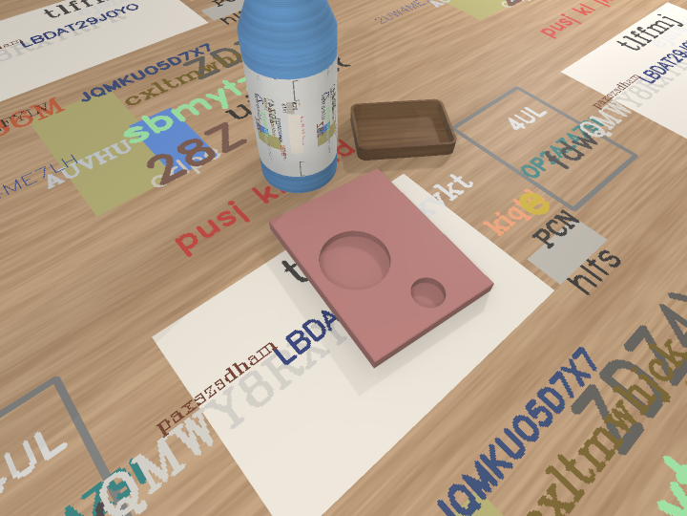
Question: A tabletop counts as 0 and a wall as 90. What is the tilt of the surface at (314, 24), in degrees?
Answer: 65

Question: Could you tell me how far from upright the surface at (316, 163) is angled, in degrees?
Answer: 0

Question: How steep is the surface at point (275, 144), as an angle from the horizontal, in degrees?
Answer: 90

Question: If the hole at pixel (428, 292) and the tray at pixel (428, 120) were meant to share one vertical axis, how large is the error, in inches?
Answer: 5

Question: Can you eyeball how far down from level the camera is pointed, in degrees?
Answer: 55

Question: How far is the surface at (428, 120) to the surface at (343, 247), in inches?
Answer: 5

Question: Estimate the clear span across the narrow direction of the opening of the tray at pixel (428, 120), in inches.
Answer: 2

